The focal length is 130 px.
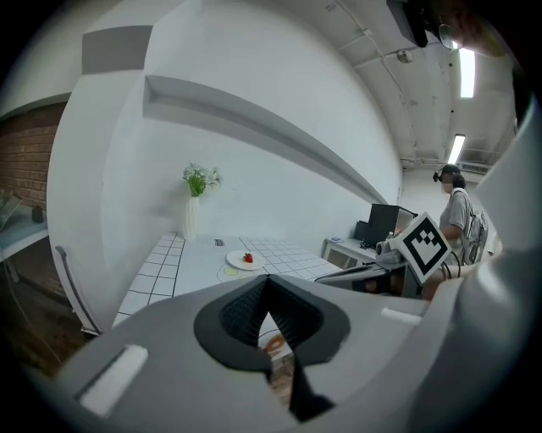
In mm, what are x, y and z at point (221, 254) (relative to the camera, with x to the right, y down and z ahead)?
(-197, 168, 495)

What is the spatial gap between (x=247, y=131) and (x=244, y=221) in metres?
0.543

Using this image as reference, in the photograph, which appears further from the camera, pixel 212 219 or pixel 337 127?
pixel 337 127

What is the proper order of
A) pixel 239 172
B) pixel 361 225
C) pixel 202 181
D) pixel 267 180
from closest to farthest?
pixel 202 181 < pixel 239 172 < pixel 267 180 < pixel 361 225

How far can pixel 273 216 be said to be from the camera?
2.811 ft

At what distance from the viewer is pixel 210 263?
1.344 feet

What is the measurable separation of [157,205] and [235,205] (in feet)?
1.345

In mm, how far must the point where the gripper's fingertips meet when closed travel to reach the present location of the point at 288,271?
399

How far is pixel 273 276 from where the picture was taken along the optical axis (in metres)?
0.095

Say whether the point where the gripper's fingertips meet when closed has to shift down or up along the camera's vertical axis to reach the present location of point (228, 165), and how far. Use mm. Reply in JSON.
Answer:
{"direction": "up", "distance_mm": 323}

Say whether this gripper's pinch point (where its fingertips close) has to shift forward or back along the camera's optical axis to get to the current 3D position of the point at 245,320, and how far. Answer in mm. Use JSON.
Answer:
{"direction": "back", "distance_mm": 44}

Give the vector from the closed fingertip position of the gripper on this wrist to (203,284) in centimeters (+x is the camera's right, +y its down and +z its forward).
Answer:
(-18.4, 13.6, 18.5)

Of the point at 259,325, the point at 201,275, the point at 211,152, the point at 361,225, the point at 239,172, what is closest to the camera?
the point at 259,325

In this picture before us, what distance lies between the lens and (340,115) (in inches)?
33.02

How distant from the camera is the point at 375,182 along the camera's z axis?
1.354m

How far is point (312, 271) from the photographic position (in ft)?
1.613

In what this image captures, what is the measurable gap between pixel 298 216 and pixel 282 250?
0.371 metres

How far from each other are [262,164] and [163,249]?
26.42 inches

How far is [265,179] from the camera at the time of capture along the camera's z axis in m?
0.781

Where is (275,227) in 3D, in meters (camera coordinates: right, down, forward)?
(0.044, 0.095, 0.884)

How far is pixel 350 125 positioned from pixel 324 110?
1.287ft

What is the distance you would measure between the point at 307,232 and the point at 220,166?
0.828 metres

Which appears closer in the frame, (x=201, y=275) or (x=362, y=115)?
(x=201, y=275)

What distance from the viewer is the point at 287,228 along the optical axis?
0.937 m

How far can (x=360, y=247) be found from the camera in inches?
43.45

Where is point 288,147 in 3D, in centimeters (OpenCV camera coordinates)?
(13.1, -46.1, 81.5)

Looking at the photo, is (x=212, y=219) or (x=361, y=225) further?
(x=361, y=225)
